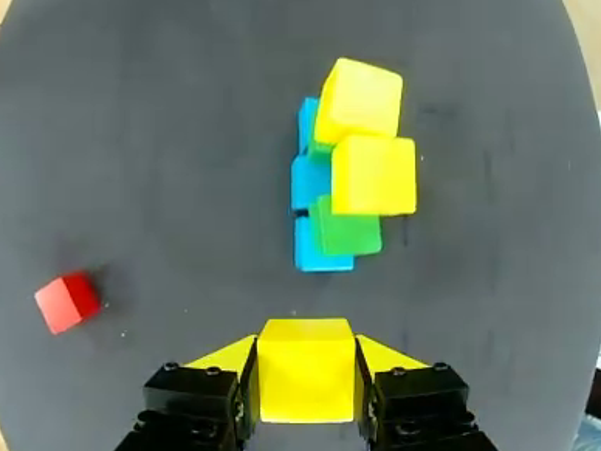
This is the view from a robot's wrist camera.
Since the yellow cube @ [372, 166] won't move, the small red cube @ [68, 301] must go to the right in the image to meet it.
For the small red cube @ [68, 301] versus the yellow cube @ [372, 166] in the camera frame, the vertical direction is down.
